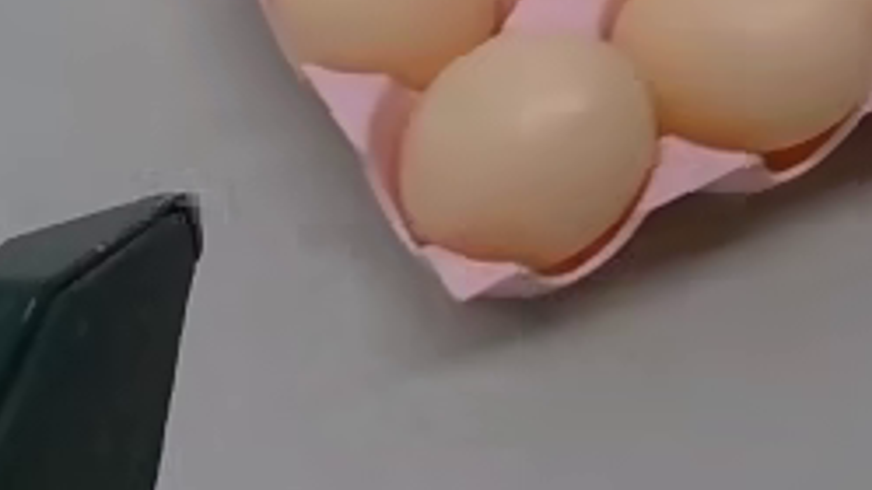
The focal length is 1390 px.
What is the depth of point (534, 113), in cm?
23.0
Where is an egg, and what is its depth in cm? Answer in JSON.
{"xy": [527, 152], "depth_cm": 22.6}
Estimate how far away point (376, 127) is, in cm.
23.4
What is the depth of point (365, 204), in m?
0.257
